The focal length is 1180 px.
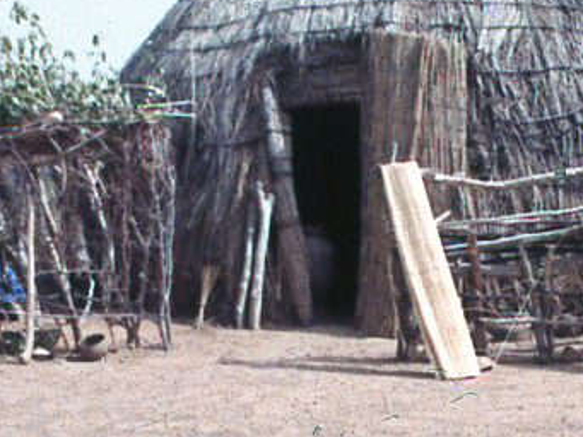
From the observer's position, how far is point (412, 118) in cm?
969

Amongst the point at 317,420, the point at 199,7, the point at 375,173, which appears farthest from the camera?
the point at 199,7

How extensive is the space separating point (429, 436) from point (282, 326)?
4.65 metres

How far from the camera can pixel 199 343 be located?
9289mm

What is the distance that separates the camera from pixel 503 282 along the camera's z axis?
8369mm

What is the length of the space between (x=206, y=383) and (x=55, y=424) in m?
1.47

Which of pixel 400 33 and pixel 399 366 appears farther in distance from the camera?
pixel 400 33

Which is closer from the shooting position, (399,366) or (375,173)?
(399,366)

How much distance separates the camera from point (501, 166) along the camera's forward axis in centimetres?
995

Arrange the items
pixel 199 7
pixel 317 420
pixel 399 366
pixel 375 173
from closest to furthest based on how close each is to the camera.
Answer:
1. pixel 317 420
2. pixel 399 366
3. pixel 375 173
4. pixel 199 7

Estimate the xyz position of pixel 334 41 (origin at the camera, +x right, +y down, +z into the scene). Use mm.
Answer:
(370, -1520, 10254)

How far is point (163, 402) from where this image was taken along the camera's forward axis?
6.74 metres

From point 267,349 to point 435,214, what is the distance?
182 centimetres

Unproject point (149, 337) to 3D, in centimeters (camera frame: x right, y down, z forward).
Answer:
(-117, 98, 974)

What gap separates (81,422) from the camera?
242 inches

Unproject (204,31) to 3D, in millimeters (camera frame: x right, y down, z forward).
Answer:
(-824, -1773, 11348)

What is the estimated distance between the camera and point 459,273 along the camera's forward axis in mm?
8272

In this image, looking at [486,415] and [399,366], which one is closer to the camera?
[486,415]

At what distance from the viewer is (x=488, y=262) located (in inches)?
336

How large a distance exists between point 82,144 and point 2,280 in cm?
176

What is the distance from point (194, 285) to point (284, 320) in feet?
3.26

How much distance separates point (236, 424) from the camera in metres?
6.05

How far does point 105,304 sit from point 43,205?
86cm
